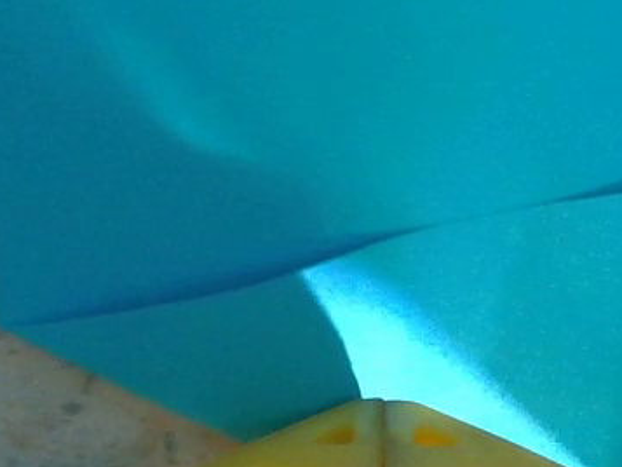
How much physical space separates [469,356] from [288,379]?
2.9 cm

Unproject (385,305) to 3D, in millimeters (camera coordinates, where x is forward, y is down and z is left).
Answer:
(93, 10, -10)

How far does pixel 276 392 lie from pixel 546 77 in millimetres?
59

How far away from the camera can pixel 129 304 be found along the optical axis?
0.259 feet

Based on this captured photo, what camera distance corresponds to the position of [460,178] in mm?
95

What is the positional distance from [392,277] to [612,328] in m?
0.05

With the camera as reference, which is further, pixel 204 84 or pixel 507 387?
pixel 507 387

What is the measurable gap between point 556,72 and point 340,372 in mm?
54

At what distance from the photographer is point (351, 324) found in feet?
0.30

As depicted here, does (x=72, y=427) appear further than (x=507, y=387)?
No

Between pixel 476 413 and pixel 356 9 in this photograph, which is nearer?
pixel 356 9

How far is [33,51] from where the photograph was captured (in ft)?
0.23

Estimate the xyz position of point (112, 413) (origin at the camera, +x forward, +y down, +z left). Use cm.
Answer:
(8.1, 2.0, 2.2)

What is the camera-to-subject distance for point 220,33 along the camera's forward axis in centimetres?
7.7

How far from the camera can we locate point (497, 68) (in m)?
0.09

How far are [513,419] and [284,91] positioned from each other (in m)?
0.06

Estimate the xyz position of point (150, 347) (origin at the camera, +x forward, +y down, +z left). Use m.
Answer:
(0.081, 0.013, 0.018)

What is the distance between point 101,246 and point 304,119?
2.8cm

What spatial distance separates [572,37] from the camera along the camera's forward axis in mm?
98

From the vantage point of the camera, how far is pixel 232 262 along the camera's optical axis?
8.3 centimetres

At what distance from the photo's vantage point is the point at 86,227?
7.5cm
